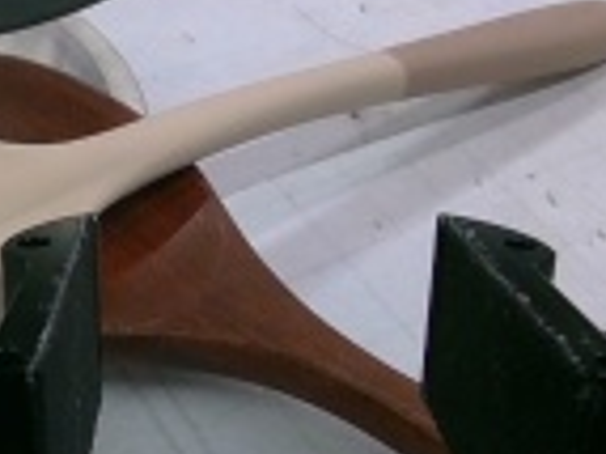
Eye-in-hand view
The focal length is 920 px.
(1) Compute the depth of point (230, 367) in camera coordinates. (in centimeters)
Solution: 18.4 centimeters
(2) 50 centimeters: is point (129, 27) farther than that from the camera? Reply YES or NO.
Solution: NO
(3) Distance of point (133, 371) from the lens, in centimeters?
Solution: 19.5 centimeters
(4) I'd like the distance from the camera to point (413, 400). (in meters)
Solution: 0.186 meters
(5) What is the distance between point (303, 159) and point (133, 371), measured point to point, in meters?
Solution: 0.087 meters
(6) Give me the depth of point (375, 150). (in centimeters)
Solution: 26.6 centimeters
